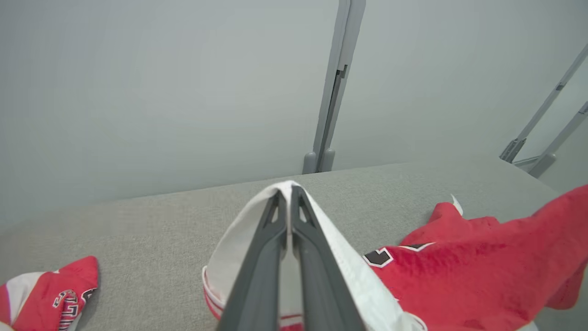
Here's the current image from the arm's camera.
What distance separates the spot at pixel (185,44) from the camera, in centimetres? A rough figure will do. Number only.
45
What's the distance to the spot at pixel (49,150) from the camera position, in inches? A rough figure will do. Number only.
19
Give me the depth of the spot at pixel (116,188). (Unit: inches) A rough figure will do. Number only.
23
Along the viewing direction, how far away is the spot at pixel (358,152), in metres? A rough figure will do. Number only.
0.81
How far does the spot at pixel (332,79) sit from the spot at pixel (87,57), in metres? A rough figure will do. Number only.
0.53
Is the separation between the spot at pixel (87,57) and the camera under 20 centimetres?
Nope.
